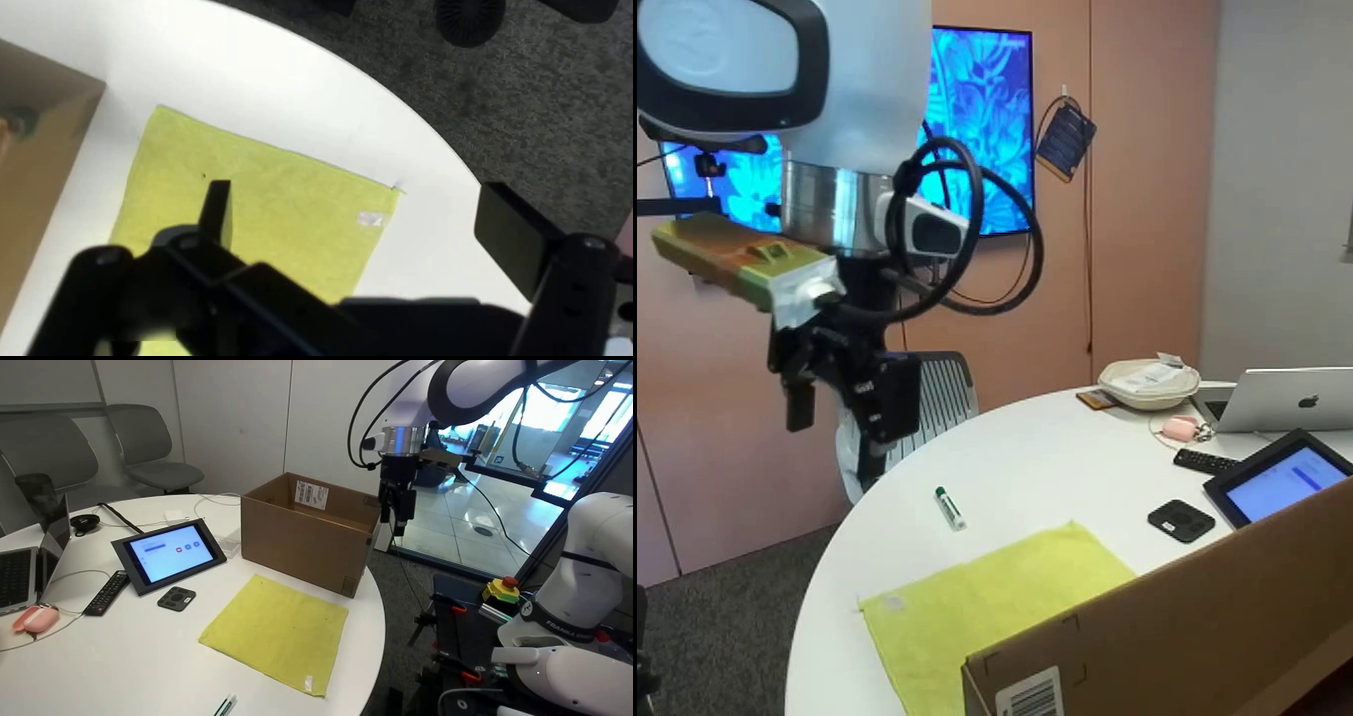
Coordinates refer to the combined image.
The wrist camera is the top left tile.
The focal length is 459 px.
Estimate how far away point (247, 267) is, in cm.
9.7
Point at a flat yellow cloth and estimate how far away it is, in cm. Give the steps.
Pixel: (273, 175)
Opposite edges: (130, 173), (369, 256)
Size in pixels = √((369 - 130)² + (256 - 173)²) = 253 px
Physical size ≈ 31.0 cm
Distance from the camera = focal length · physical size / size in pixels = 459 · 31.0 / 253 = 56.2 cm
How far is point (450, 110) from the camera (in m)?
1.420
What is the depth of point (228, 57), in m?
0.500
